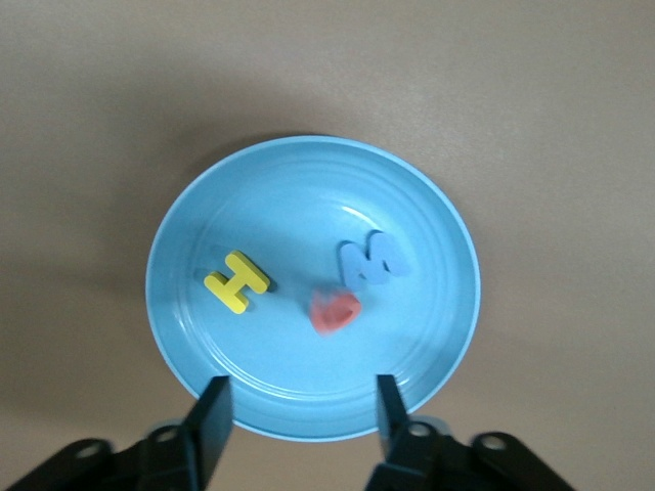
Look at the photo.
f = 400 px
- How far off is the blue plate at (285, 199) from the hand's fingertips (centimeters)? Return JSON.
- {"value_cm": 11.4}
